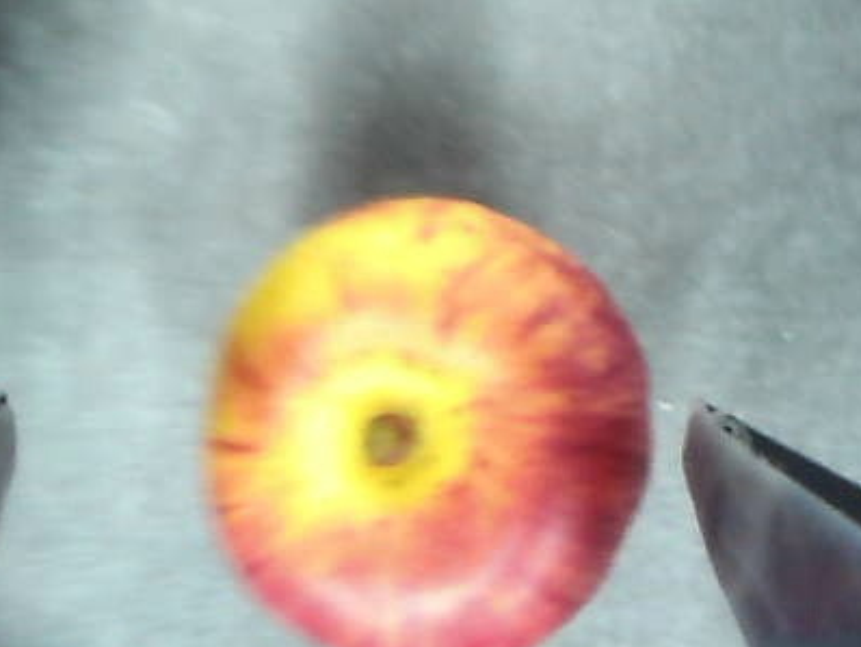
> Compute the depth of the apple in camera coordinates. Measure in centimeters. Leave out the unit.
13.9
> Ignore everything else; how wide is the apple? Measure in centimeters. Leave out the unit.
6.5
